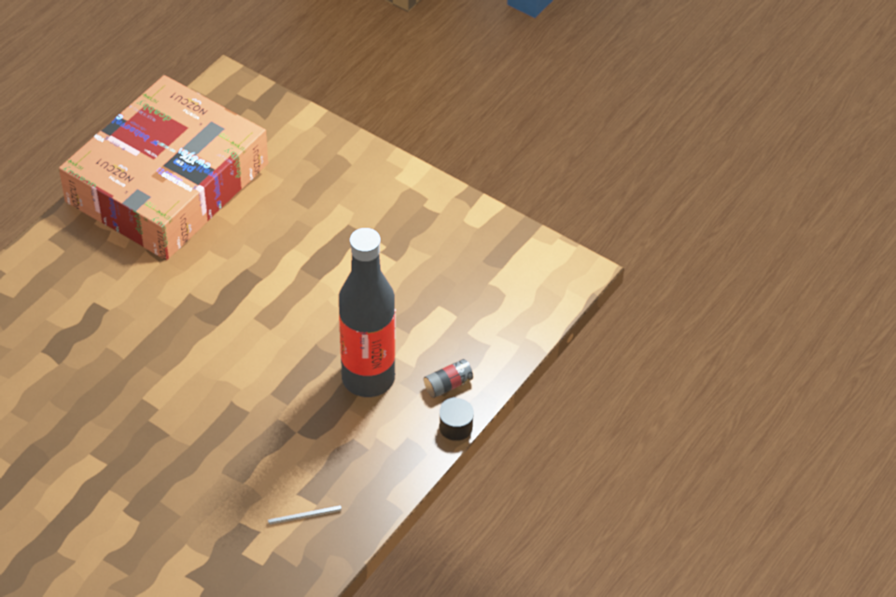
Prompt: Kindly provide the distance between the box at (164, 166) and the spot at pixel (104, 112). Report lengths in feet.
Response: 5 feet

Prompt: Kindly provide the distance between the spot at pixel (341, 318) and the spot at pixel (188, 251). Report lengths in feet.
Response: 1 foot

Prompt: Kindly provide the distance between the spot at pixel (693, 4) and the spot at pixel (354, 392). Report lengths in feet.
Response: 6 feet

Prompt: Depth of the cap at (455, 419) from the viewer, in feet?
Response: 7 feet

